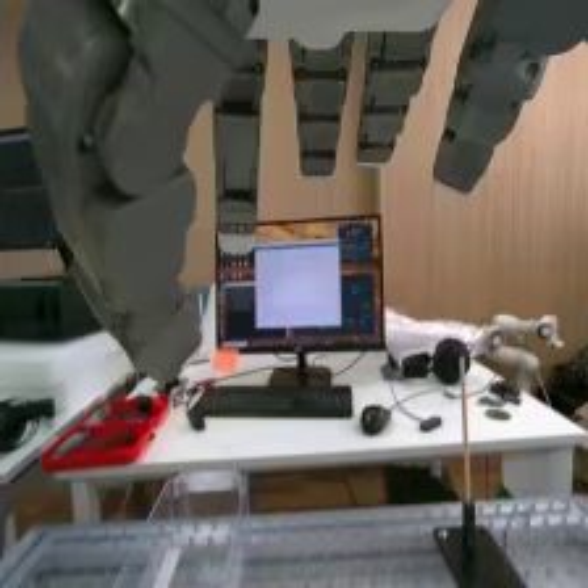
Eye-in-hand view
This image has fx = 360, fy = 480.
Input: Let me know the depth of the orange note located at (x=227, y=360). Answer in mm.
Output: Close to 1119 millimetres.
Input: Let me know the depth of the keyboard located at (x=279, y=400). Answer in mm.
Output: Close to 989 millimetres.
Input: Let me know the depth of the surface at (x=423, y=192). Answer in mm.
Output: Close to 2542 millimetres.
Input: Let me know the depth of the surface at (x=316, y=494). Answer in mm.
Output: Close to 1778 millimetres.
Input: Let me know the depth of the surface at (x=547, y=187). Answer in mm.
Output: Close to 2639 millimetres.
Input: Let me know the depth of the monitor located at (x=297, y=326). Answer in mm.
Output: Close to 1124 millimetres.
